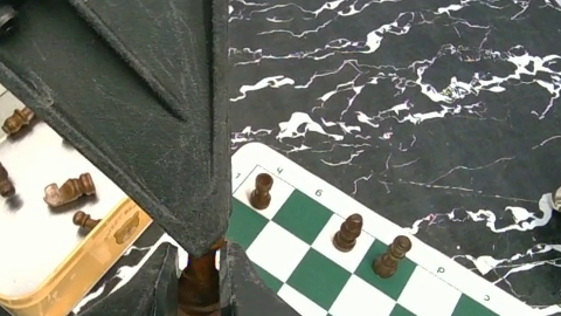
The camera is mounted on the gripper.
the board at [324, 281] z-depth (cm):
37.4
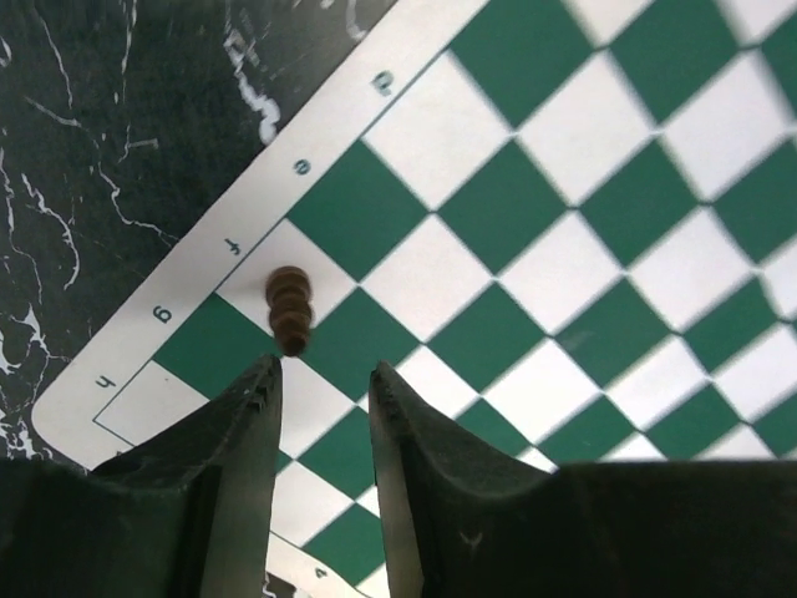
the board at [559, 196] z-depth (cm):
19.0
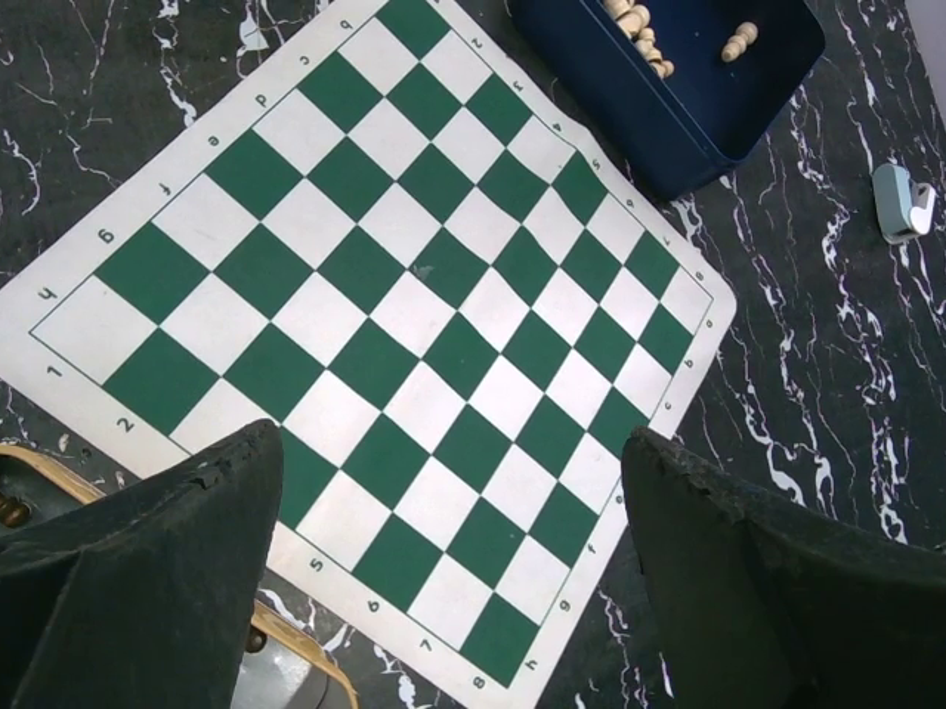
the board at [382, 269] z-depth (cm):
35.4
